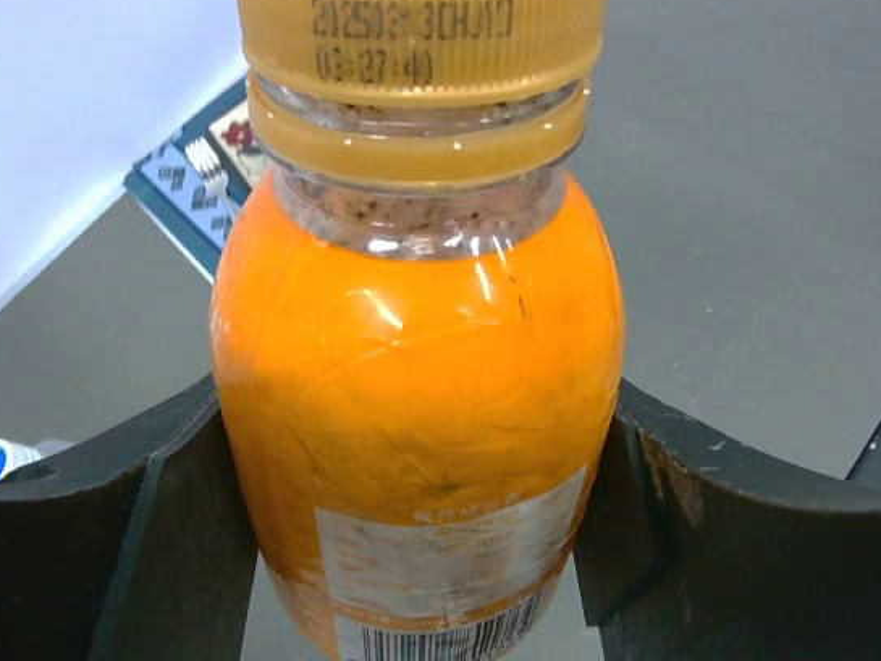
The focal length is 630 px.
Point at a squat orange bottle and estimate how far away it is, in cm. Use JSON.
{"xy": [419, 298], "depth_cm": 7.1}
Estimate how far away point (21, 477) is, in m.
0.07
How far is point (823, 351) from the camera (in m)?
0.47
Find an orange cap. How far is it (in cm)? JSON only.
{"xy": [382, 2], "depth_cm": 5.3}
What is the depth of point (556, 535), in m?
0.10
